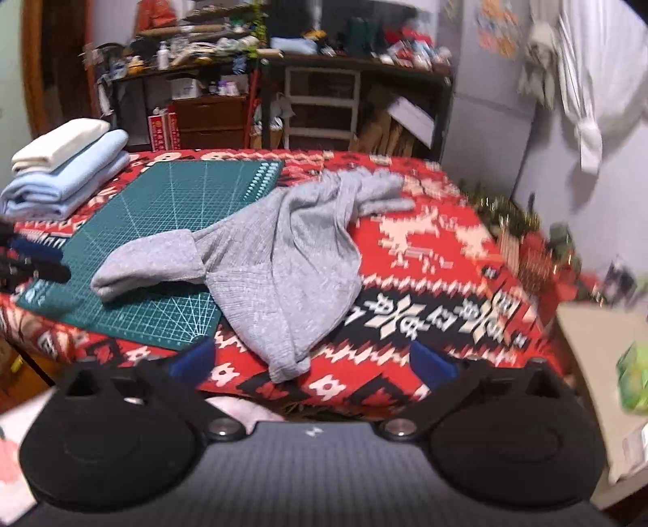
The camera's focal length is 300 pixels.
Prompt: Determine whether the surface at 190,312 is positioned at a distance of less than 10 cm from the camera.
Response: No

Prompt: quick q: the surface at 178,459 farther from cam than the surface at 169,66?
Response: No

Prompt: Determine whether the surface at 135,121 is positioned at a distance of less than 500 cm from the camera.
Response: Yes

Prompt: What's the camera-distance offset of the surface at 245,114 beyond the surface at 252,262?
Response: 127 cm

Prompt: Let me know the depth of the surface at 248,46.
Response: 143 cm

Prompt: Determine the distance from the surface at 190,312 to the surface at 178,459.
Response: 26 cm

